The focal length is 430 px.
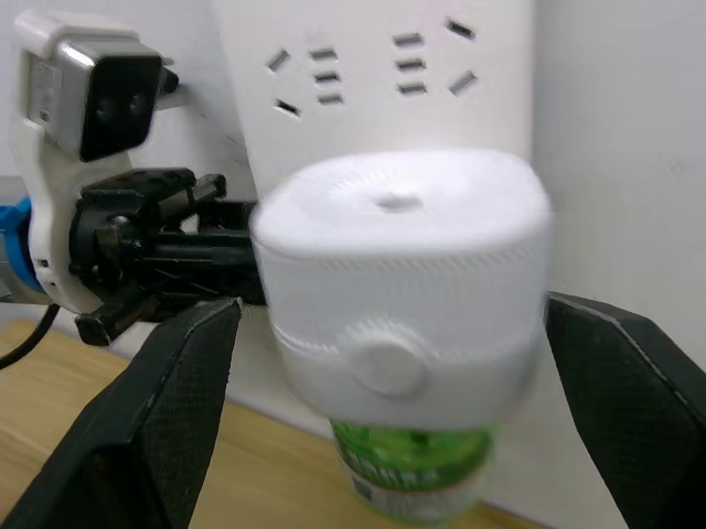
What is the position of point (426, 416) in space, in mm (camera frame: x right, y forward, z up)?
(15, 88, -31)

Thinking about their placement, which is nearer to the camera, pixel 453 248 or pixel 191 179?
pixel 453 248

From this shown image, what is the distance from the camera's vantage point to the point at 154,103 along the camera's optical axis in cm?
15.6

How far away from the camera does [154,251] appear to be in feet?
0.516

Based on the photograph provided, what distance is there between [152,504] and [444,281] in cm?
5.7

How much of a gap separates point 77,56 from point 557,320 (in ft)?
0.492

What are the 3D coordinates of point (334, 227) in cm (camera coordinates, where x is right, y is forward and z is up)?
(-0.4, 8.2, 0.7)

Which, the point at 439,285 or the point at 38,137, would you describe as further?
the point at 38,137

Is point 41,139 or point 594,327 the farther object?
point 41,139

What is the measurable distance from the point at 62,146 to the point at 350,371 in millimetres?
129

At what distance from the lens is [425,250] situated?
0.074 meters

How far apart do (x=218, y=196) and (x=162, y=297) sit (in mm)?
61

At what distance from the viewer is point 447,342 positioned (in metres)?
0.079

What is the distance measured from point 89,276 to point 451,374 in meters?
0.147

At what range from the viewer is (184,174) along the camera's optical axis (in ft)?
0.599

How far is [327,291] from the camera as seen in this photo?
8.2 centimetres

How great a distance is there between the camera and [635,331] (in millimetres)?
73

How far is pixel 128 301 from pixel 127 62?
0.081 metres

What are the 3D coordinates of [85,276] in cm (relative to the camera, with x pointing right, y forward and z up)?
(-10.4, 16.5, -0.4)

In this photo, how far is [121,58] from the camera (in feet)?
0.446

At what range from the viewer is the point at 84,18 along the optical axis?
0.449 feet
